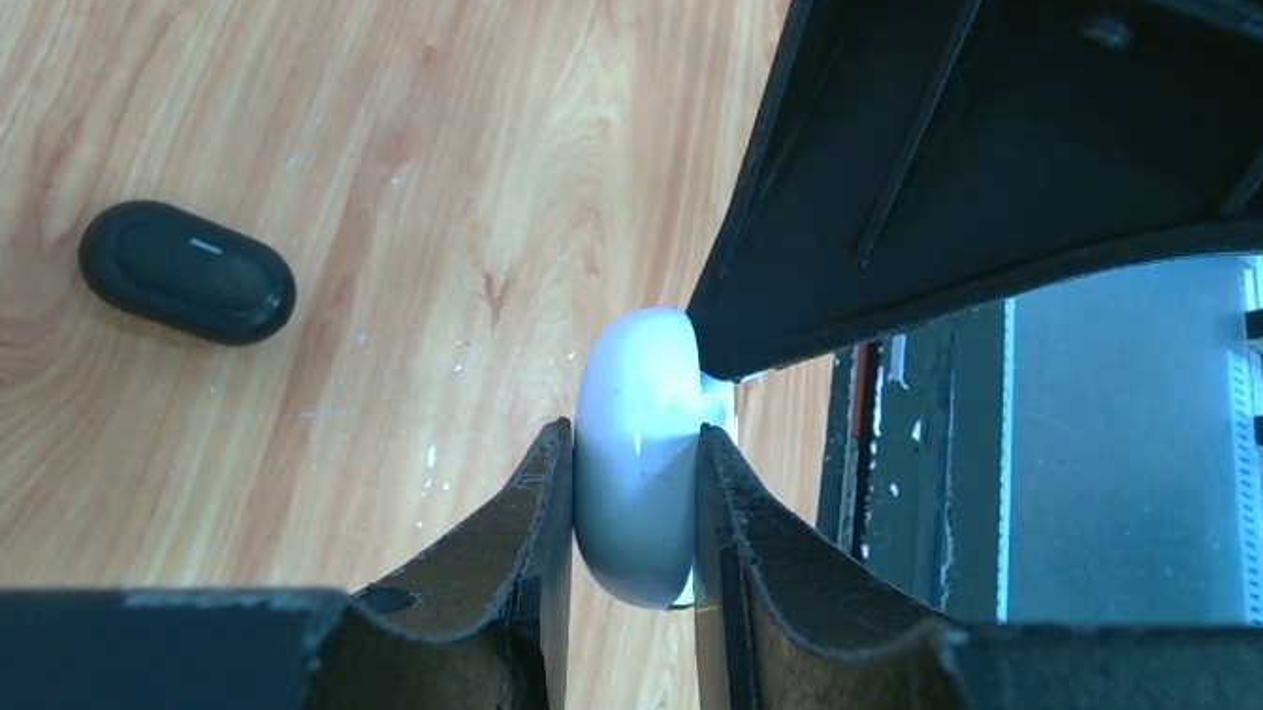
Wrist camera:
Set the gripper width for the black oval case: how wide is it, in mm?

About 37 mm.

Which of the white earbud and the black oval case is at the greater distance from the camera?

The black oval case.

